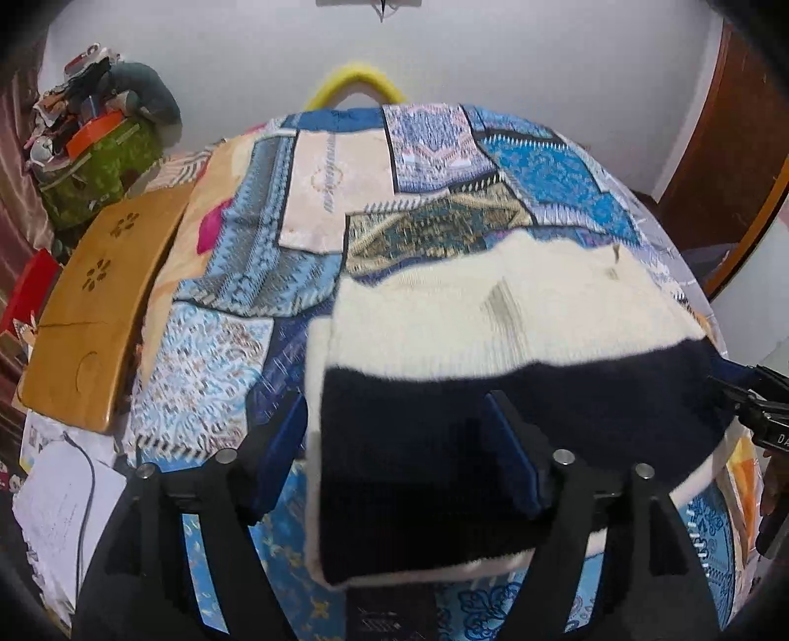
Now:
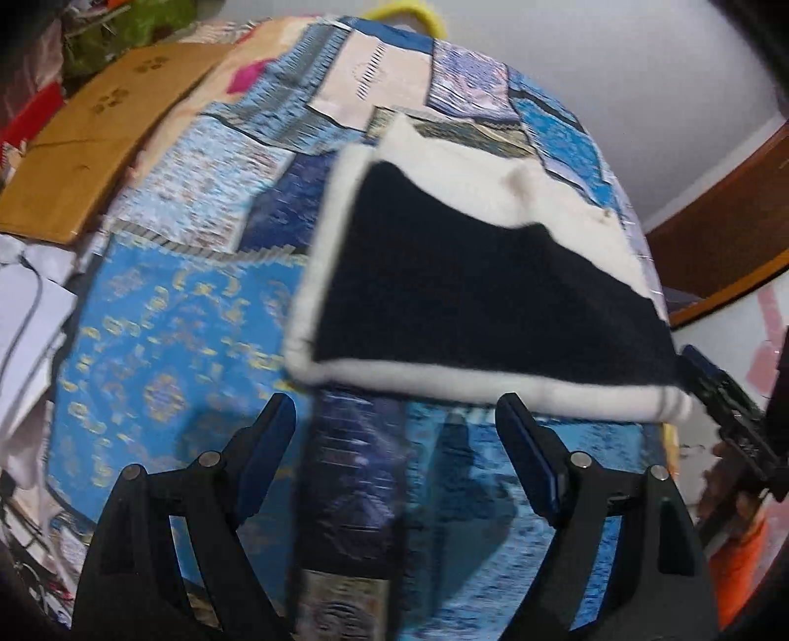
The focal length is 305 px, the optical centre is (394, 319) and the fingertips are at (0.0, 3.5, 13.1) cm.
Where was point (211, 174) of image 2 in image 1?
[202, 373]
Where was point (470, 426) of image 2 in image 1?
[489, 590]
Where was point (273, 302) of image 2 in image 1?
[294, 506]
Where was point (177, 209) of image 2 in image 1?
[185, 418]
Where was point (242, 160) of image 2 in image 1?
[225, 350]
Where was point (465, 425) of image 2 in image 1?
[485, 590]
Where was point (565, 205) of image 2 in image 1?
[562, 293]
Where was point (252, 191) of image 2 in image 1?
[246, 381]
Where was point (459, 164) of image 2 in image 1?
[430, 304]
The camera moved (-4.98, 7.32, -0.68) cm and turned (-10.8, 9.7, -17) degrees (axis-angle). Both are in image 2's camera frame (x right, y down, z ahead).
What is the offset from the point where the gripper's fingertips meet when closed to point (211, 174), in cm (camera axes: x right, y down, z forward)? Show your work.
In image 1: (202, 373)
Lens distortion: noticeable, but triangulation still works here
With the camera's turn undone = (202, 373) rotated by (10.8, -9.7, 17) degrees = (121, 244)
Shift in x = 121 − 211 = -90 px
Pixels from centre = 121 − 394 = -273 px
Depth = (focal length × move right − pixels from centre × move ahead) / shift = (305 × (-4.98) − (-273) × (-0.68)) / (-90) = (-1518.9 − 185.64) / (-90) = -1704.54 / (-90) = 18.9 cm
Right of the camera ≈ -14.6 cm
Down from the camera ≈ -11.5 cm
Offset = (right, down, depth) − fingertips = (-14.6, -11.5, 18.9) − (0.0, 3.5, 13.1) = (-14.6, -15.0, 5.8) cm
If I closed now, would that point be between the fingertips? no
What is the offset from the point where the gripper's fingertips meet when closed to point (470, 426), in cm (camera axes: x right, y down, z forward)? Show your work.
In image 1: (489, 590)
Lens distortion: noticeable, but triangulation still works here
With the camera's turn undone = (489, 590) rotated by (10.8, -9.7, 17) degrees = (364, 504)
Shift in x = 364 − 470 = -106 px
Pixels from centre = 364 − 394 = -30 px
Depth = (focal length × move right − pixels from centre × move ahead) / shift = (305 × (-4.98) − (-30) × (-0.68)) / (-106) = (-1518.9 − 20.4) / (-106) = -1539.3 / (-106) = 14.5 cm
Right of the camera ≈ 3.8 cm
Down from the camera ≈ 5.5 cm
Offset = (right, down, depth) − fingertips = (3.8, 5.5, 14.5) − (0.0, 3.5, 13.1) = (3.8, 2.0, 1.4) cm
If I closed now, would that point be between the fingertips? no
